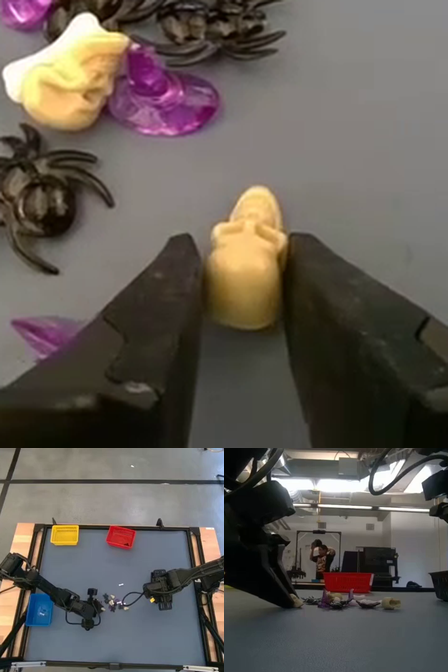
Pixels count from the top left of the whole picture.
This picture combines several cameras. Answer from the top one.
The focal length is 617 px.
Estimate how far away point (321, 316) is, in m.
0.081
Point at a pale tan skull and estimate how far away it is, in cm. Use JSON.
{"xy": [247, 257], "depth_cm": 9.7}
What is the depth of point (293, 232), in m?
0.109
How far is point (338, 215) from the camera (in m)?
0.110
